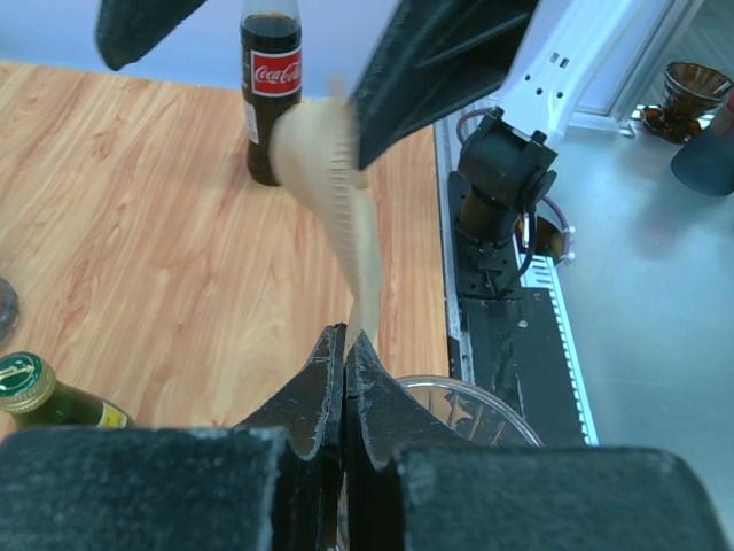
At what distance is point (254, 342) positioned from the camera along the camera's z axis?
469 millimetres

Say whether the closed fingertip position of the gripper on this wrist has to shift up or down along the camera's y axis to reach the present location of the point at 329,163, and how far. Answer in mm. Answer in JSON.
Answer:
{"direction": "up", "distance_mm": 49}

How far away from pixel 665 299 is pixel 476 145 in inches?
11.48

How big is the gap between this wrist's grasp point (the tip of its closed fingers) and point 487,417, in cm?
11.6

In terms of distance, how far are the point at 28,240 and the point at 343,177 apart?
513mm

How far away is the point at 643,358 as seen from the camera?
1.688ft

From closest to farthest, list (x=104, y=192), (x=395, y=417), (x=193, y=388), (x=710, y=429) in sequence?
(x=395, y=417)
(x=193, y=388)
(x=710, y=429)
(x=104, y=192)

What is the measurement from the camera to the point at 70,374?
0.423 m

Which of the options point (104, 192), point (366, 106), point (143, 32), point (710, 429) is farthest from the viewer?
point (104, 192)

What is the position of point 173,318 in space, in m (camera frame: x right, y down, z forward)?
(-0.188, 0.042, 0.473)

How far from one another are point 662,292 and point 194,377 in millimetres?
517

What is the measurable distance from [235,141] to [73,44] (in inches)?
13.69

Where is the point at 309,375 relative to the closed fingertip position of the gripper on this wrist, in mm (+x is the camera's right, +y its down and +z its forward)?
(-5, 2, -46)

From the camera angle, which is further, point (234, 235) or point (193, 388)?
point (234, 235)

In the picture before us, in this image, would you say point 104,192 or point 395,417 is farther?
point 104,192

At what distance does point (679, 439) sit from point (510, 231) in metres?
0.258

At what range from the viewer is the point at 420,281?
0.543 m

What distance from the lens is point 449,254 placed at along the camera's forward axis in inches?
22.49

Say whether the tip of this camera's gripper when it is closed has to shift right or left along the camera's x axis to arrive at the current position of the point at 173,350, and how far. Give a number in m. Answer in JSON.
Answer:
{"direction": "left", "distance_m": 0.172}

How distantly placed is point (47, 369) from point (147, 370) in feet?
0.670

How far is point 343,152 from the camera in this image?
13.2cm

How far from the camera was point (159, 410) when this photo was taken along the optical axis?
415 millimetres

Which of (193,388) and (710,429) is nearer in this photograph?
(193,388)

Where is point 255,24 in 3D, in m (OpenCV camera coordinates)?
(-0.107, -0.240, 0.470)

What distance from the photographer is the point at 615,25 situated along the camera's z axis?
42.2cm

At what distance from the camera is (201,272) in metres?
0.511

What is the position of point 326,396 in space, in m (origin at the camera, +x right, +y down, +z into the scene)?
(-0.008, 0.022, 0.092)
